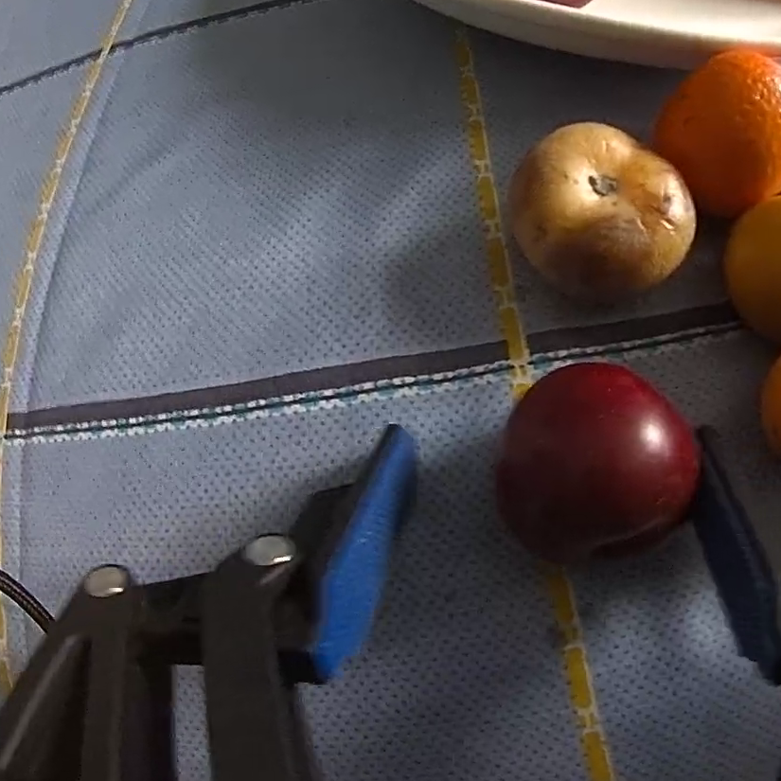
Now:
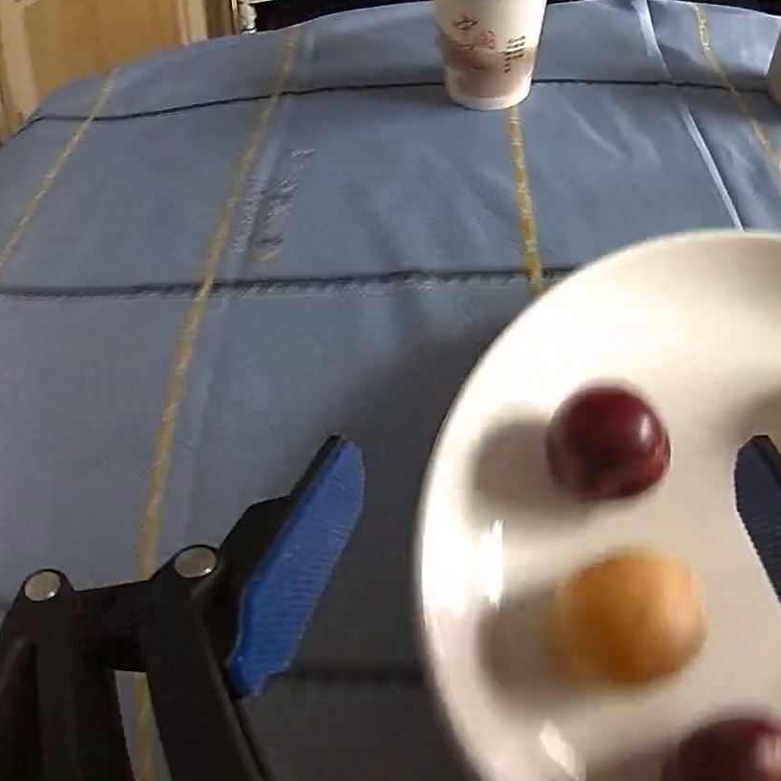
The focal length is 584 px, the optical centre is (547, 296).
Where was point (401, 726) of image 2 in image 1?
[296, 20]
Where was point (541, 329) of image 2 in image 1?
out of view
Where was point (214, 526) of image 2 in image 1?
out of view
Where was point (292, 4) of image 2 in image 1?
out of view
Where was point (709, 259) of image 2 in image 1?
out of view
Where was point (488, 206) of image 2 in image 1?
out of view
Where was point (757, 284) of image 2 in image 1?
out of view
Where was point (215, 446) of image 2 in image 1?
out of view
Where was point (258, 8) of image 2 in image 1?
out of view
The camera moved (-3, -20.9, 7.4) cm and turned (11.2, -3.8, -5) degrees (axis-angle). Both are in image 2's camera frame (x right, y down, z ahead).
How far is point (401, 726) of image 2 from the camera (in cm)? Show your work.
In image 1: (296, 20)
Lens distortion: too large to triangulate
Depth by eye ≈ 14.2 cm
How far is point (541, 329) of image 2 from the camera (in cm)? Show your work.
In image 1: out of view, so can't triangulate
Depth by eye ≈ 19.8 cm
